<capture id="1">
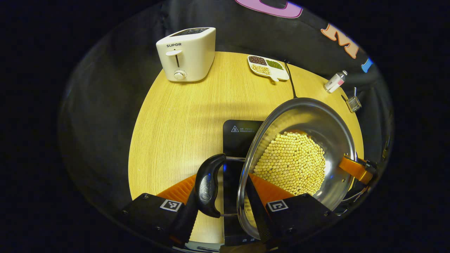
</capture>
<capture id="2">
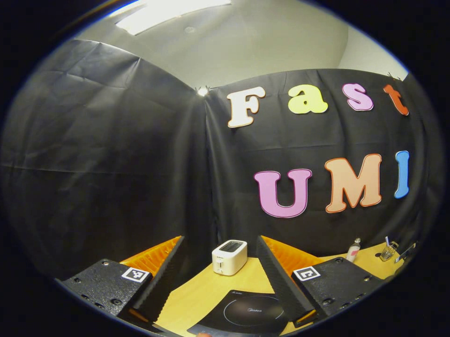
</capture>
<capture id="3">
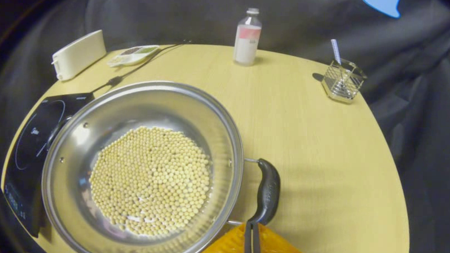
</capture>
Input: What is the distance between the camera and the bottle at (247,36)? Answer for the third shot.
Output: 405 millimeters
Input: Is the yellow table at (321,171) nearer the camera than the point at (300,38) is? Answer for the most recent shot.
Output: yes
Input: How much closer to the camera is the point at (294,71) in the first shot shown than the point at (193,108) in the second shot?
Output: 492 millimeters
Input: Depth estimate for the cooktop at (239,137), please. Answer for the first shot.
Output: 194 millimeters
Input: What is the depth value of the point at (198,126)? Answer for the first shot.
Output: 248 millimeters
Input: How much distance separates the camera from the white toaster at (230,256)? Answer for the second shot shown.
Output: 551 millimeters
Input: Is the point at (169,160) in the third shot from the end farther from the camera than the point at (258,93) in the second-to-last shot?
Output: no
